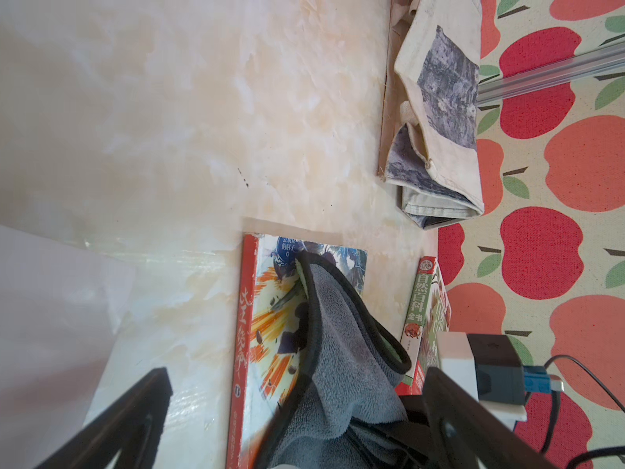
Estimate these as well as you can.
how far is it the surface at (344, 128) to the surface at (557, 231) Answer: About 56.7 centimetres.
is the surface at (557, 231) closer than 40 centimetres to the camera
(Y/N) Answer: N.
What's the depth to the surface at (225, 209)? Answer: About 17.3 centimetres.
